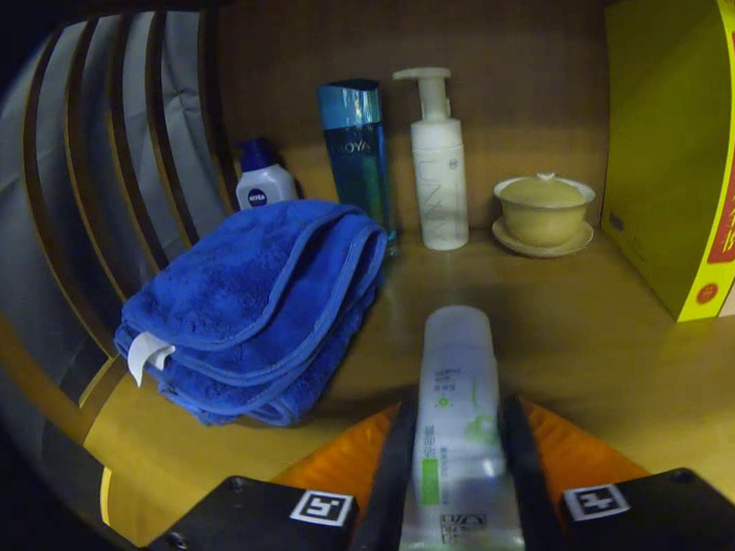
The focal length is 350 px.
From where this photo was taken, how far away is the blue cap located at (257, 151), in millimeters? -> 313 millimeters
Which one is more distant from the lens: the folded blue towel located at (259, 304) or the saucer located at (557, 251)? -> The saucer
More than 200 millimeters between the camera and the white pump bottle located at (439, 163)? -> Yes
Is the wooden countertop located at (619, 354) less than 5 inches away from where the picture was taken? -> No
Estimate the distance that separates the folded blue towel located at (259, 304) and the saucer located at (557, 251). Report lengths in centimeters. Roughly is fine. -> 22 centimeters
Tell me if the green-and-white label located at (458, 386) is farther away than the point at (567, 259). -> No
